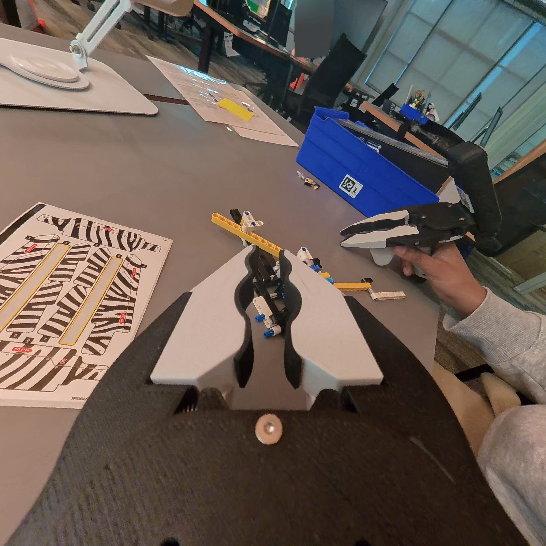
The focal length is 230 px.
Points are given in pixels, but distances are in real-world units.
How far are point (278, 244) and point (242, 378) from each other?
0.229 meters

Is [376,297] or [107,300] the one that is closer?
[107,300]

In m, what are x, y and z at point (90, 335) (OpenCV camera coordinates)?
(-0.117, 0.040, 0.147)

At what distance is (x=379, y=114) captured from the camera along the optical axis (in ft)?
4.645

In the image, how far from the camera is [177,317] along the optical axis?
0.084 m

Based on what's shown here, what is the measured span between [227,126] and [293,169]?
0.158 meters

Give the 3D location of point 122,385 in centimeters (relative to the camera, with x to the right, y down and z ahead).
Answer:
(-4.1, 3.1, 6.2)

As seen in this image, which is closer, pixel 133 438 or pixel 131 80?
pixel 133 438

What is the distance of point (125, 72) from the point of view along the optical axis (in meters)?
0.415

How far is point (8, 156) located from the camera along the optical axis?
204 mm

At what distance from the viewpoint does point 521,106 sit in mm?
4476

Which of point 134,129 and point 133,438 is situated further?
point 134,129

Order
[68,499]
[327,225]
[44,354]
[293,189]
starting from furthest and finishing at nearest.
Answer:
[293,189]
[327,225]
[44,354]
[68,499]

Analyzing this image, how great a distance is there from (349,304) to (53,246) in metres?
0.213

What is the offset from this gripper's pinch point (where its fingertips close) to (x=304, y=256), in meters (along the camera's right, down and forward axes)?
(0.031, -0.002, 0.072)

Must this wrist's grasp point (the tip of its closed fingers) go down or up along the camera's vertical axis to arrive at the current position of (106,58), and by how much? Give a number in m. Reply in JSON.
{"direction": "up", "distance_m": 0.377}

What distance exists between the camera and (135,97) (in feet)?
1.190

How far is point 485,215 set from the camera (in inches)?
11.16

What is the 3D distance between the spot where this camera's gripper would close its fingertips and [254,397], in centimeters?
10.7

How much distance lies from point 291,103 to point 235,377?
8.777 feet

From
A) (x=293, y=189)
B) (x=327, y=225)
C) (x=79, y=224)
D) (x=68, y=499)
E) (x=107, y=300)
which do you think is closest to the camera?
(x=68, y=499)

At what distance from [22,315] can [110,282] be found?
4.9cm

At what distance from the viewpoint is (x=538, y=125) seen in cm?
414.1

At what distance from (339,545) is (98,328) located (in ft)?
0.562

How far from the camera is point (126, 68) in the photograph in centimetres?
42.5

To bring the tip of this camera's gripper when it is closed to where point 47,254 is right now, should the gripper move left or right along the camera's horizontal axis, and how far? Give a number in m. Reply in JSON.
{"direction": "left", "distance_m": 0.163}

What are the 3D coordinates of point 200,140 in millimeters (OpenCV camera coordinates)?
(-118, -218, 377)
